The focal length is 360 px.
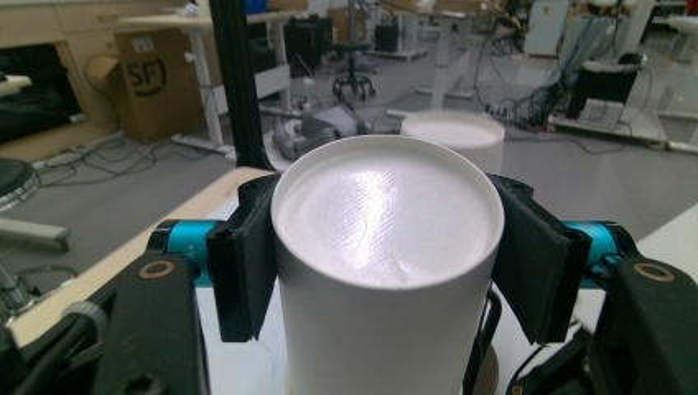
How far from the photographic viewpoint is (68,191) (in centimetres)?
177.8

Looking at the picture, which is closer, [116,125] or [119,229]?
[119,229]

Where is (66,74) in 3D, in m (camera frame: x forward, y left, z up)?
(2.137, 1.704, 0.740)

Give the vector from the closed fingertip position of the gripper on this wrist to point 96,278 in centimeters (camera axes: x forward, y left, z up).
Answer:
(27.6, 28.7, -8.2)

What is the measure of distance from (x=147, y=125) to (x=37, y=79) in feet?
1.97

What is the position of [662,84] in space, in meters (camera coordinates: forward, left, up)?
(2.731, -2.412, 0.869)

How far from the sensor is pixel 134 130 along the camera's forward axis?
2.28m

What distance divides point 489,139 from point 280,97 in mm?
2693

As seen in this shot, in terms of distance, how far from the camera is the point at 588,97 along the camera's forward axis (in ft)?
7.71

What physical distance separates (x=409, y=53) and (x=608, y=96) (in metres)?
2.32

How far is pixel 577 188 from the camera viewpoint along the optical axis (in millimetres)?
1780

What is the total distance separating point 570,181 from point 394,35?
9.370 ft

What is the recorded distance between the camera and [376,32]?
4017 millimetres

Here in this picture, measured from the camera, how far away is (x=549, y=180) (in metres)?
1.85

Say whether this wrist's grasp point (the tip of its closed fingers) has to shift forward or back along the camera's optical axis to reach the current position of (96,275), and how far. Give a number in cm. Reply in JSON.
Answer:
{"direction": "forward", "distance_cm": 28.2}

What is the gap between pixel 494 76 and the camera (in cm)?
351.2

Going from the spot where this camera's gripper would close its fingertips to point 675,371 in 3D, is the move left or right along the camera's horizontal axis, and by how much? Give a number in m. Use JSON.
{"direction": "right", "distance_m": 0.034}

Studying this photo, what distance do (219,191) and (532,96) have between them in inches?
106.13

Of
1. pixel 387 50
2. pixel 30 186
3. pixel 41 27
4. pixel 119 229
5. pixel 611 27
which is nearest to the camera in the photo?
pixel 30 186

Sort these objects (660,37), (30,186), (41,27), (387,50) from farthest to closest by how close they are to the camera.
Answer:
1. (387,50)
2. (660,37)
3. (41,27)
4. (30,186)

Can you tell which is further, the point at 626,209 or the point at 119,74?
the point at 119,74

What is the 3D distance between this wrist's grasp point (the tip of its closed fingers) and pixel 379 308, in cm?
4.1

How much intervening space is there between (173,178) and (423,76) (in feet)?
9.17

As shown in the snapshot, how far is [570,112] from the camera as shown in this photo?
2.43 m

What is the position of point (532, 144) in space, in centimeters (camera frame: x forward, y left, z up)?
(225.2, -116.0, 33.9)

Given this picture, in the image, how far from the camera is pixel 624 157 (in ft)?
6.82

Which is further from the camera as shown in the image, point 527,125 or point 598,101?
point 527,125
